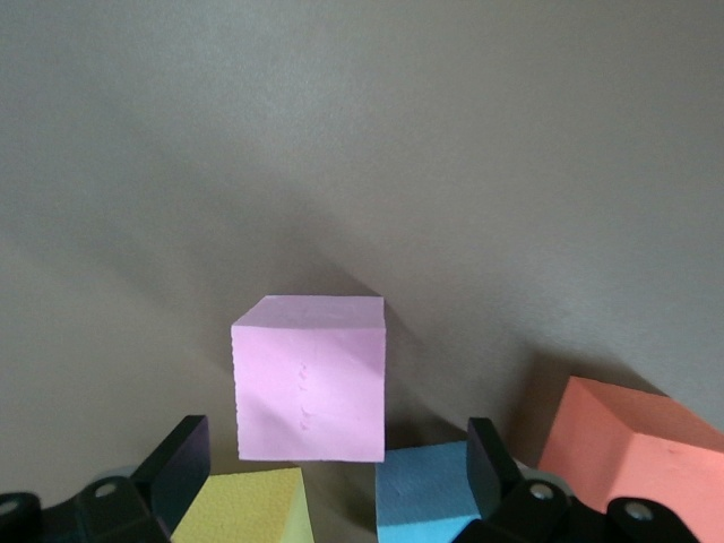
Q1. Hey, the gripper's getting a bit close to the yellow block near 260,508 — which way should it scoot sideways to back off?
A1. right

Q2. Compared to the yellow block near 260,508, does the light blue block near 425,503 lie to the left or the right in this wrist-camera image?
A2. right

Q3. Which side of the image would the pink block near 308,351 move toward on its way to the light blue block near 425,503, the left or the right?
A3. right

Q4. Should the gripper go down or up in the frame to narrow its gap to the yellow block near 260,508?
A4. down

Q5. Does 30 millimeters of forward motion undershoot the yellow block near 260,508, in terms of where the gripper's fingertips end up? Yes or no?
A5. yes

